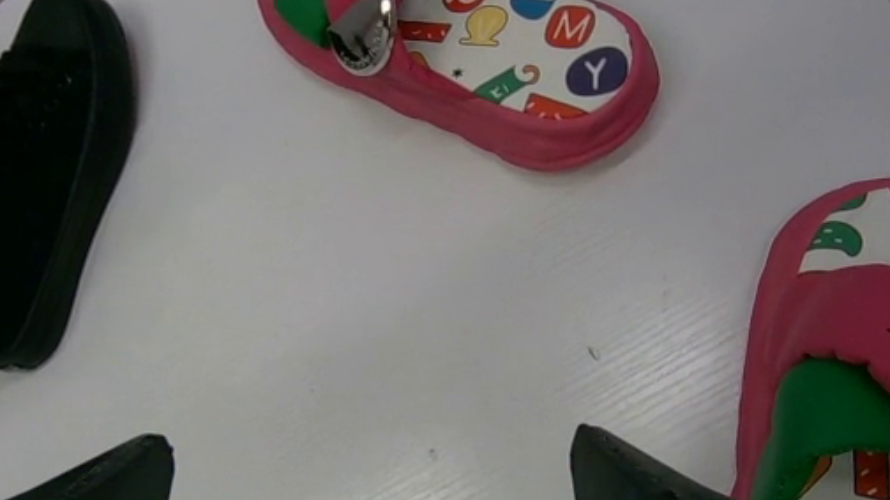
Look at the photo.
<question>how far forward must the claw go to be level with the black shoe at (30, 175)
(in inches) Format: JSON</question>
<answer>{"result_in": 10.5}</answer>
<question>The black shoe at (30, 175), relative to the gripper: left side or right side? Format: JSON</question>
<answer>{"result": "left"}</answer>
